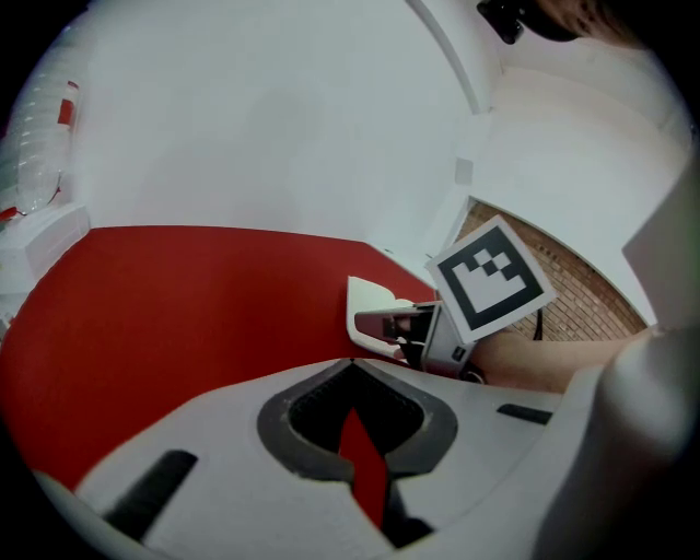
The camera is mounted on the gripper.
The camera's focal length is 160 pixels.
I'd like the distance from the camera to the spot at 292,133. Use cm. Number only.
42.6
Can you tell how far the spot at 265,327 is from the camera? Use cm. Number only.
24.4
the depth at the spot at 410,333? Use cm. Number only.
14.6
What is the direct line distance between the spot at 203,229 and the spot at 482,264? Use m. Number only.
0.652
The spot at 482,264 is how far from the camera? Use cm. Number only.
8.6
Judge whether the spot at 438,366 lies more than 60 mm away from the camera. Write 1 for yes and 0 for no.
1
